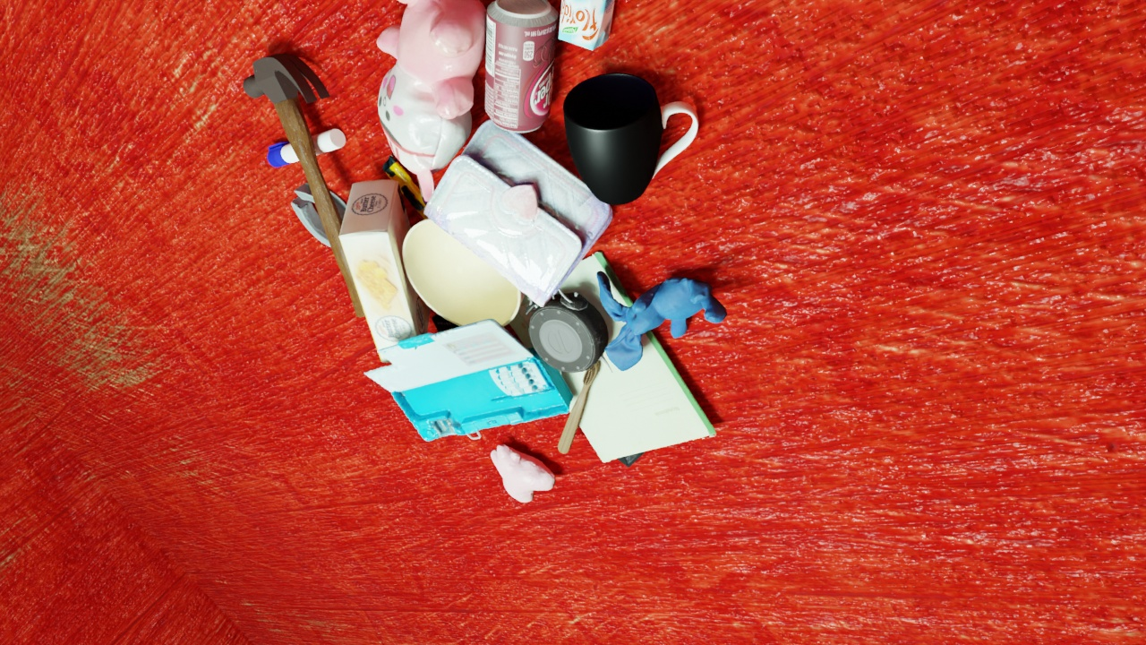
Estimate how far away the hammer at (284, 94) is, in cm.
99.1
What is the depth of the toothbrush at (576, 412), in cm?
101.6
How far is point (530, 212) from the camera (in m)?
0.79
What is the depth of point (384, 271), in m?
0.97
